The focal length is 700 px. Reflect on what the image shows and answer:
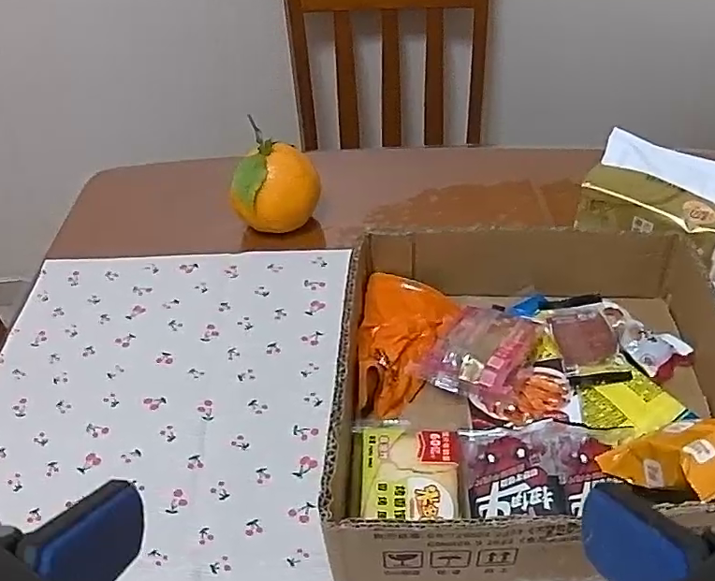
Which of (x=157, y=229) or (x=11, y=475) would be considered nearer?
(x=11, y=475)

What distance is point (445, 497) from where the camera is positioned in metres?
0.371

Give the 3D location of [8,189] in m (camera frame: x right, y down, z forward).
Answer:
(-0.832, -0.249, 1.511)

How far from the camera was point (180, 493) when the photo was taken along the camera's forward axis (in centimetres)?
41.8

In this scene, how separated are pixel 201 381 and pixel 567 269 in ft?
0.934

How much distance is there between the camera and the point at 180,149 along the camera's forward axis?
1.450 m

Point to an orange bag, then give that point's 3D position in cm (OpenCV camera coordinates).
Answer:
(394, 320), at (2.5, 2.0, 47.1)

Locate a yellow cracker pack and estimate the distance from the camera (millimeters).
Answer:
(409, 477), 381 millimeters

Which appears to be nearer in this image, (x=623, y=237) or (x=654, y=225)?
(x=623, y=237)

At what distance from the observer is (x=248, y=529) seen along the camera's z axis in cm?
39.8

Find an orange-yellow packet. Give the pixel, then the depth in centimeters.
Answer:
[691,448], 32.3 centimeters

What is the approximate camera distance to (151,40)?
128.9 cm

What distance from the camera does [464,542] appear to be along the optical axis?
318 mm

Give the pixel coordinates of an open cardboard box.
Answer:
[464,550]

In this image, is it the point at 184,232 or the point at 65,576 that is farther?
the point at 184,232

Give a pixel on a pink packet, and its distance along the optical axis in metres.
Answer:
[478, 350], 0.440 metres

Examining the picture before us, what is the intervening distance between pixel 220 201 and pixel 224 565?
391mm

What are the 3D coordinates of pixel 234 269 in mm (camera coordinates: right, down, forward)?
(-105, -18, 588)

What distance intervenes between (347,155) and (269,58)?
2.257 feet

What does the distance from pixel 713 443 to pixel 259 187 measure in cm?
41.2

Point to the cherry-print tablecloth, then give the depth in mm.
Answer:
(182, 368), 501 mm

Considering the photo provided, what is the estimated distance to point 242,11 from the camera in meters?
1.254

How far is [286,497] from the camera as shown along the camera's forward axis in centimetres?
41.5
